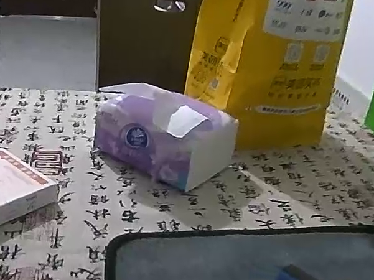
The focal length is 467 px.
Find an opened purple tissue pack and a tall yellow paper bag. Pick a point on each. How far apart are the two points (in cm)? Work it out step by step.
Opened purple tissue pack: at (165, 140), depth ~ 46.1 cm
Tall yellow paper bag: at (280, 33), depth ~ 48.3 cm
Gap across the image ~ 17.7 cm
Depth gap = 48.3 - 46.1 = 2.2 cm
Straight-line distance = sqrt(gap across the image**2 + depth gap**2) = sqrt(17.7**2 + 2.2**2) = 17.8 cm
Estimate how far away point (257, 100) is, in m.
0.528
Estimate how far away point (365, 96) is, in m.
1.427
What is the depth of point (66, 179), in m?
0.479
